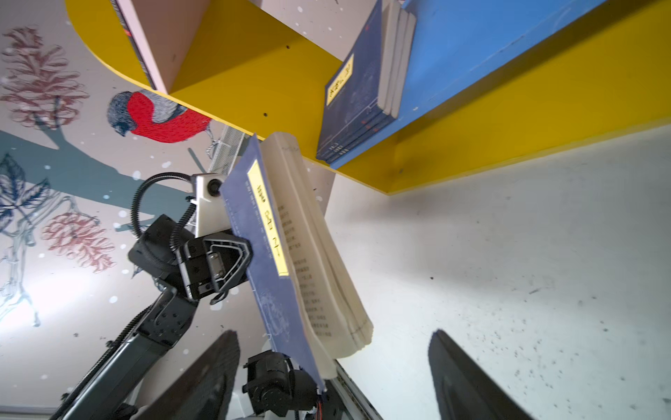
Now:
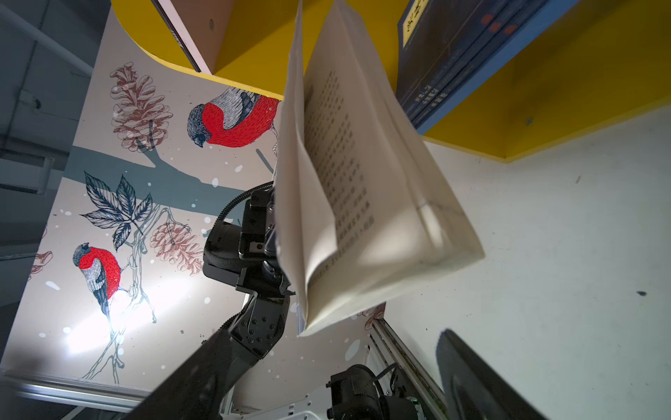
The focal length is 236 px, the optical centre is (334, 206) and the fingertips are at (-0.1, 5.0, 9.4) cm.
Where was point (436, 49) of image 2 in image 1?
[341, 123]
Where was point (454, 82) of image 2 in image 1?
[351, 145]
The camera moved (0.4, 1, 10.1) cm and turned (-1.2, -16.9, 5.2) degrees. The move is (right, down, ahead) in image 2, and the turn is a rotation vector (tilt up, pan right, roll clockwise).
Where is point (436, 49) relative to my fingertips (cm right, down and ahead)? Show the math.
Match in image 1: (341, 123)
Lens distortion: small
With the camera's turn undone = (341, 123) rotated by (1.2, 16.9, -5.2) degrees = (405, 109)
Disparity in y = 109 - 49 = 60 px
Pixels from centre = 109 - 206 = -97 px
Depth = (focal length * move down - pixels from centre * move ahead) / disparity = (236 * 1 - (-97) * 10.1) / 60 = (236 - (-979.7)) / 60 = 1215.7 / 60 = 20.3 cm
Right of the camera ~ 8.8 cm
Down from the camera ~ -12.6 cm
Offset = (right, down, depth) - fingertips = (8.8, -12.6, 20.3) - (-0.1, 5.0, 9.4) = (8.9, -17.6, 10.9) cm
Between the fingers? no
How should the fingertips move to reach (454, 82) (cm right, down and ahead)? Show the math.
Match in image 1: (351, 145)
Lens distortion: small
With the camera's turn undone = (351, 145) rotated by (1.2, 16.9, -5.2) degrees = (418, 131)
Disparity in y = 131 - 82 = 49 px
Pixels from centre = 131 - 206 = -75 px
Depth = (focal length * move down - pixels from centre * move ahead) / disparity = (236 * 1 - (-75) * 10.1) / 49 = (236 - (-757.5)) / 49 = 993.5 / 49 = 20.3 cm
Right of the camera ~ 10.4 cm
Down from the camera ~ -10.0 cm
Offset = (right, down, depth) - fingertips = (10.4, -10.0, 20.3) - (-0.1, 5.0, 9.4) = (10.5, -15.0, 10.9) cm
Between the fingers? no
